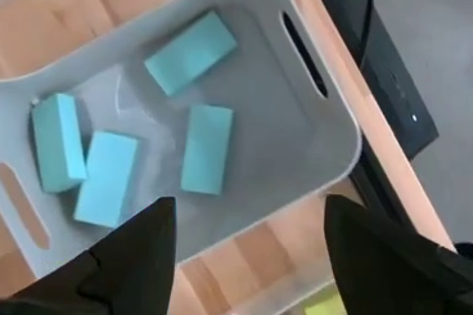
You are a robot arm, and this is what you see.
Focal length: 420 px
How long is the light blue rectangular block near column 61, row 161 at its longest point in centimetres? Digits only.
6.4
Estimate depth: the light blue rectangular block near column 61, row 161. In centimetres, please. Digits only.
26.5
